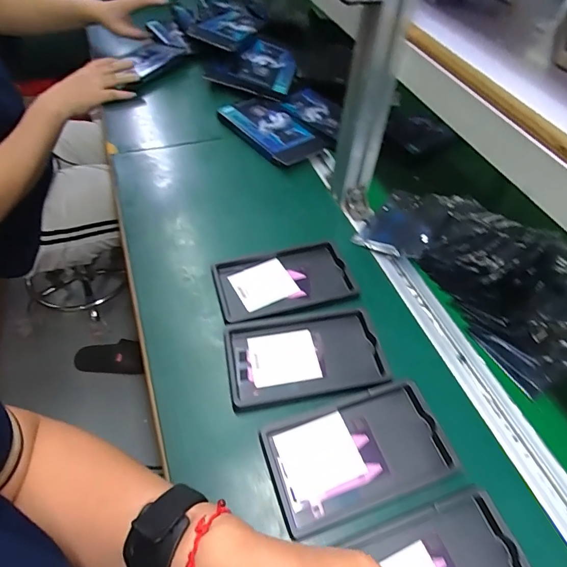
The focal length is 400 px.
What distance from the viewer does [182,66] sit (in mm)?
790

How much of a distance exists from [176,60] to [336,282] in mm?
592

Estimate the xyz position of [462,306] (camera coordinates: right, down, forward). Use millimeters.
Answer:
(211, 27, 473)

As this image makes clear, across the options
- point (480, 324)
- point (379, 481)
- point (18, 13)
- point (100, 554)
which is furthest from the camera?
point (18, 13)

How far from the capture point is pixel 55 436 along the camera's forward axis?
0.31 meters

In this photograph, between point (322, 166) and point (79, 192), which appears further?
point (79, 192)

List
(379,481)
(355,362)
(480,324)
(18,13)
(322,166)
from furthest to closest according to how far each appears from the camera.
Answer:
1. (18,13)
2. (322,166)
3. (480,324)
4. (355,362)
5. (379,481)

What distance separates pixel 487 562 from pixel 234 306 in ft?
1.05

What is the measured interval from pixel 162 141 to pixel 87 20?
1.181 feet

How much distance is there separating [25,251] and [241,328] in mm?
640

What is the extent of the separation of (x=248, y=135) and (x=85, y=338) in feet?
2.76

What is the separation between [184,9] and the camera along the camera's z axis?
86.4 centimetres

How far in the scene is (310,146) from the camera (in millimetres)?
637

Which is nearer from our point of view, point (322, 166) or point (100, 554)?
point (100, 554)

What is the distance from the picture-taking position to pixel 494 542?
32.2cm

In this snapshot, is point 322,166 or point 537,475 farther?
point 322,166

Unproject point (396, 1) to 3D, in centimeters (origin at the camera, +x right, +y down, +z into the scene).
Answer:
(10.9, -27.1, 38.7)

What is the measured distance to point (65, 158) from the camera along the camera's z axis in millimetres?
923

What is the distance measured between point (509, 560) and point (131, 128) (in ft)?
2.42

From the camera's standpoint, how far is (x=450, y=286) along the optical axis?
48.4 cm

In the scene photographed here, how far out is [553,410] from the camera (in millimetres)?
455

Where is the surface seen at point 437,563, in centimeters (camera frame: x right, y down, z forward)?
(12.1, 22.0, 31.6)

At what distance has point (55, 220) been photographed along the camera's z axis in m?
0.82
